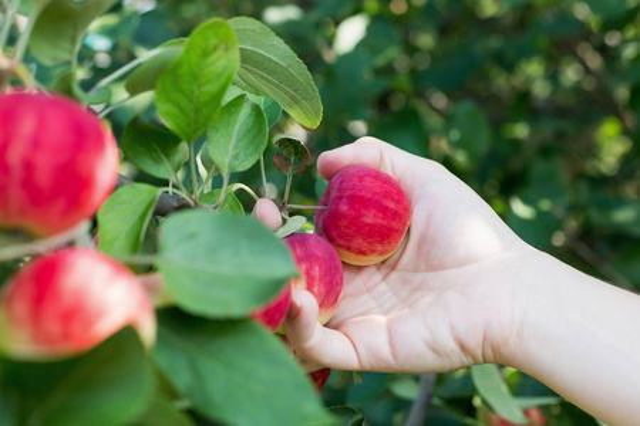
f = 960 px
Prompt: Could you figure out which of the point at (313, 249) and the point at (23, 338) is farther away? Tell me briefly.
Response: The point at (313, 249) is further.

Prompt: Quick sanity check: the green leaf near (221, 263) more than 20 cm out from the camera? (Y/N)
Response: Y

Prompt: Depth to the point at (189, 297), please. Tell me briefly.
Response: It's about 37.5 cm away.

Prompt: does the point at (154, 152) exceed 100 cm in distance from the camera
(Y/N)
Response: N

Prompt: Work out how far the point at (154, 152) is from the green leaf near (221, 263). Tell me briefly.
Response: 13.5 cm or so.

